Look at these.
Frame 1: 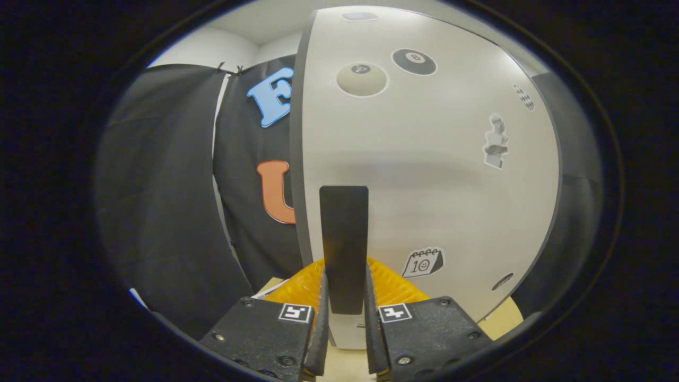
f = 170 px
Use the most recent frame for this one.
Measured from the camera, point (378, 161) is 14 centimeters away.
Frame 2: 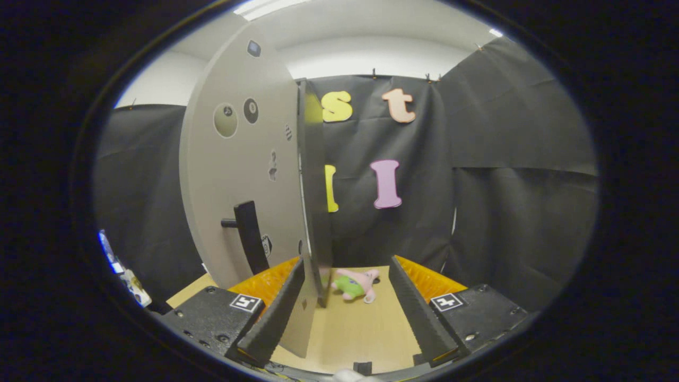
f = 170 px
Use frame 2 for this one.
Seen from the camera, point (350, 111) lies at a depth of 96 centimeters.
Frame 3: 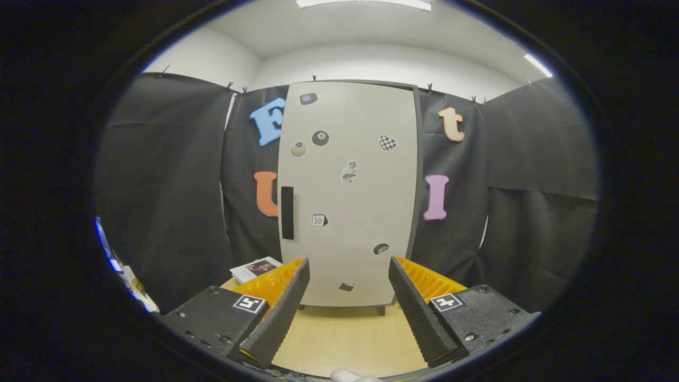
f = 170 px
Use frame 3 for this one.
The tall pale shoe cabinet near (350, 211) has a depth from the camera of 45 centimeters.
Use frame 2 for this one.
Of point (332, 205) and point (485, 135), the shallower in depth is point (485, 135).
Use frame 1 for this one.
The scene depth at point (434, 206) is 14 centimeters.
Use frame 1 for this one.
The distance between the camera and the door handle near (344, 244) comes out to 11 centimeters.
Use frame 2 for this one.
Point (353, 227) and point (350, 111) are 83 centimeters apart.
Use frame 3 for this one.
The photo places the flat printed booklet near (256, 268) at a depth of 71 centimeters.
